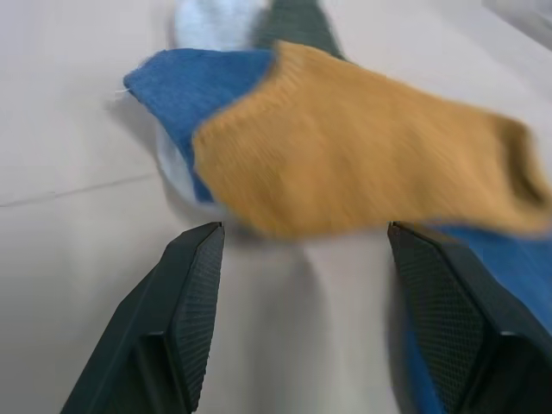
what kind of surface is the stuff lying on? it's on a smooth, whitish surface with a thin dark line on it.
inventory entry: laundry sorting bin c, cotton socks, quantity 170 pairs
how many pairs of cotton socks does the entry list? the entry lists 170 pairs of cotton socks.
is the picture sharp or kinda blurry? pretty blurry, especially the fabric
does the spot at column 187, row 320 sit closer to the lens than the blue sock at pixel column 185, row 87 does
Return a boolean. True
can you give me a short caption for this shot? gripper reaching toward a pile of fabric
